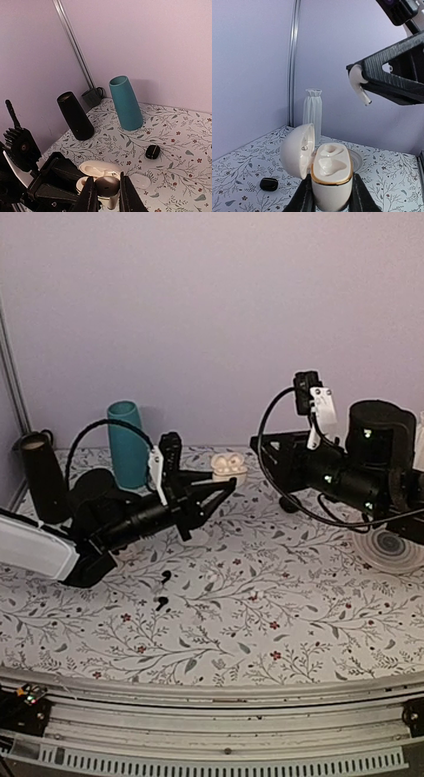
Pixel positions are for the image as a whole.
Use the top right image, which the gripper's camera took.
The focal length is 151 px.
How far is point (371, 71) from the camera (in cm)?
10.0
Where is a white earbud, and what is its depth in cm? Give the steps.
Position in the image: (359, 81)
Edge pixels: (352, 67), (368, 104)
Size in pixels = √((368 - 352)² + (104 - 67)²) = 40 px
True size ≈ 3.0 cm
Distance = focal length × true size / size in pixels = 151 × 3.0 / 40 = 11.3 cm
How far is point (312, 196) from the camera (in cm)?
6.8
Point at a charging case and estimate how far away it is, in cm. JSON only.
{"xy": [330, 177], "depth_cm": 6.8}
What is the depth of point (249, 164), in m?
0.452
